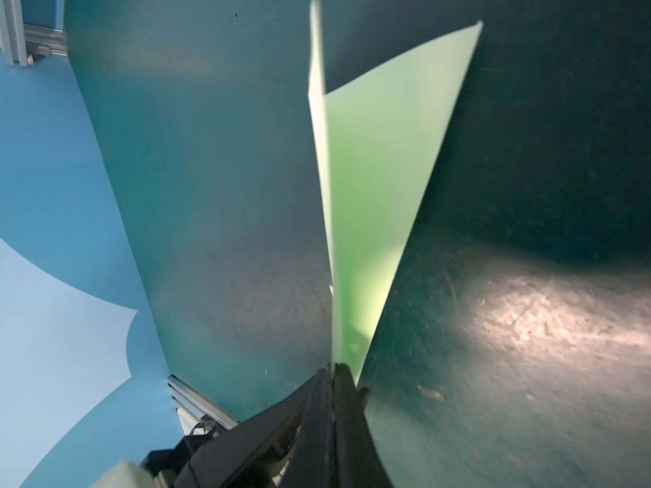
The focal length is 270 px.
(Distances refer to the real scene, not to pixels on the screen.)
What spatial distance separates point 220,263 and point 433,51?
0.274m

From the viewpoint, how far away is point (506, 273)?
0.391 ft

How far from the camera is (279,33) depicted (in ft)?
0.544

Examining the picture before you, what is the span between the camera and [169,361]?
0.616 m

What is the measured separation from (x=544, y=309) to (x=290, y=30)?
0.190 m

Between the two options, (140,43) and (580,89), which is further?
(140,43)

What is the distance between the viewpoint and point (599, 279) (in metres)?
0.099

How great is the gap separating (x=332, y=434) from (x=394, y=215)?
0.333 feet

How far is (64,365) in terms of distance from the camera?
21.03 inches

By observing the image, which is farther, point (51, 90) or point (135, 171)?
point (51, 90)

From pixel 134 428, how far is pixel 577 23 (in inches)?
32.48

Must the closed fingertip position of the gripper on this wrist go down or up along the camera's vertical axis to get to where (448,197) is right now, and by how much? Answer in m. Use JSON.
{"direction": "up", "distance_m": 0.065}

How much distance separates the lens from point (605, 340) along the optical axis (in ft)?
0.340

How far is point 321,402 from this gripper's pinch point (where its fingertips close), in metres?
0.020

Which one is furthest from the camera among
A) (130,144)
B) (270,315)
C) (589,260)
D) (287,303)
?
(130,144)

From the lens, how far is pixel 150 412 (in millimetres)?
618

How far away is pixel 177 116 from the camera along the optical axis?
0.288m

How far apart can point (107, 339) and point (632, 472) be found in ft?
2.429

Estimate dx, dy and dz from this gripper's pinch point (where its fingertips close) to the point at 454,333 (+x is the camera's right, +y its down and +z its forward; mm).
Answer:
(67, -2, 46)

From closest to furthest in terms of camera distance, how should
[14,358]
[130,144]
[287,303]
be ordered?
[287,303]
[130,144]
[14,358]

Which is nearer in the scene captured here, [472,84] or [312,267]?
[472,84]

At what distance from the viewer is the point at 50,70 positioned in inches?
20.71

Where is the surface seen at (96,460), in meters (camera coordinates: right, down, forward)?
(-0.445, 0.392, 0.558)

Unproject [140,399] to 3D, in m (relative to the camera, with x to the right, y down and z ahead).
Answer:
(-0.398, 0.312, 0.610)

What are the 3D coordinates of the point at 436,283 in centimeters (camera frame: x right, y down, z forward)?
(5.7, 1.9, 14.2)

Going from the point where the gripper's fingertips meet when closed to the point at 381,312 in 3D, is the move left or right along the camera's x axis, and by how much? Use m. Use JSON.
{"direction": "right", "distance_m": 0.036}
